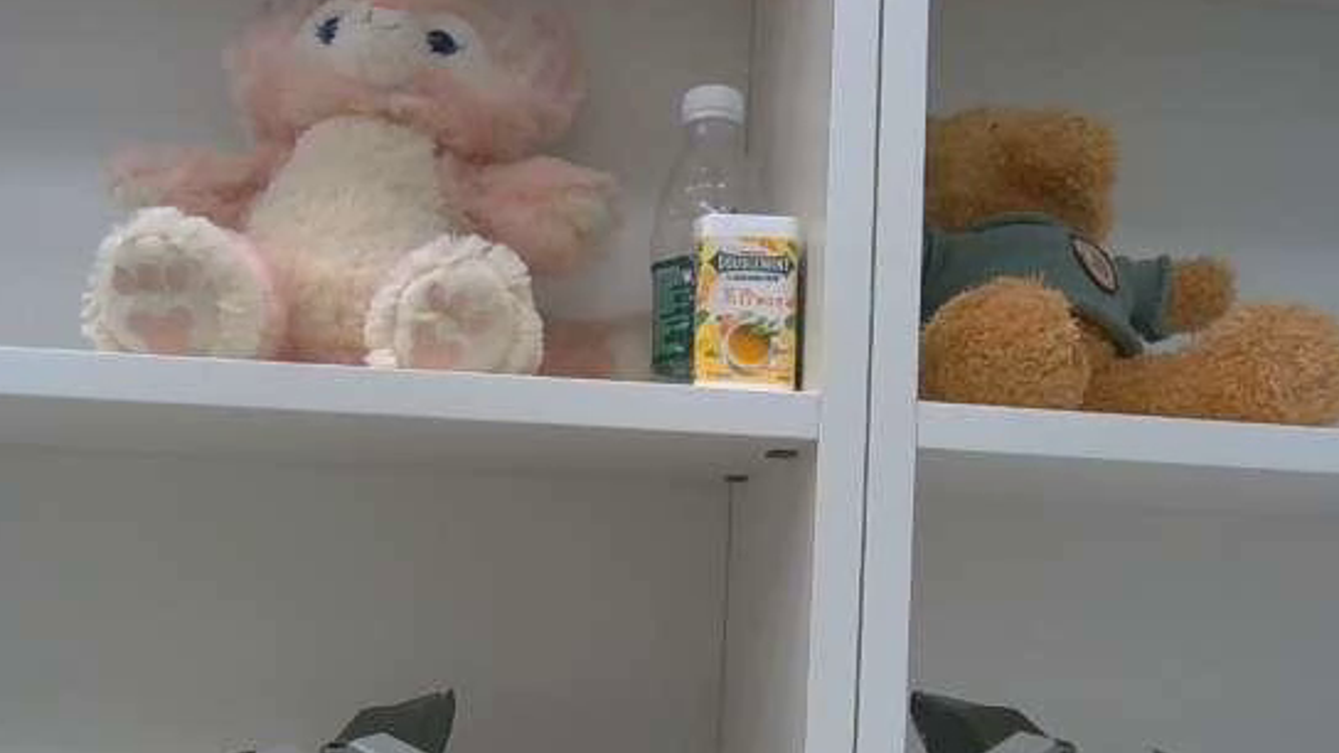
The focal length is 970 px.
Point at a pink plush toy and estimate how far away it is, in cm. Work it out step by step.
Position in the image: (390, 212)
Opposite edges: (172, 152), (609, 177)
Size in pixels = √((609 − 172)² + (177 − 152)²) = 438 px
Actual size ≈ 22.0 cm
Distance = focal length × actual size ÷ size in pixels = 970 × 22.0 ÷ 438 = 48.7 cm
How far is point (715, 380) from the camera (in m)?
0.40
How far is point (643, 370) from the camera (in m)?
0.55
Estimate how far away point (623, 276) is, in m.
0.59
